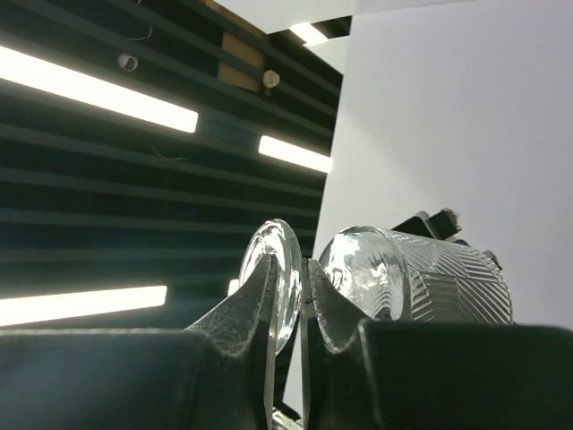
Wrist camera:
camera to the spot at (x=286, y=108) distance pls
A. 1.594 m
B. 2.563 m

B

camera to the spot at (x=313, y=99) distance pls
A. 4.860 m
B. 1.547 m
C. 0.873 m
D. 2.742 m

D

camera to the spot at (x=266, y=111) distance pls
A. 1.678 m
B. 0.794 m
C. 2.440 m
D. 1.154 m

C

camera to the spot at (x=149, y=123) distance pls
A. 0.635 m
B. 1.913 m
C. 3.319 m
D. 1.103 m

B

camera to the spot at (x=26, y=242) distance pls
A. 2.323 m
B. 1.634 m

B

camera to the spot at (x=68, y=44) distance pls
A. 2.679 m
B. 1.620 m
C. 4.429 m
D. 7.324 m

B

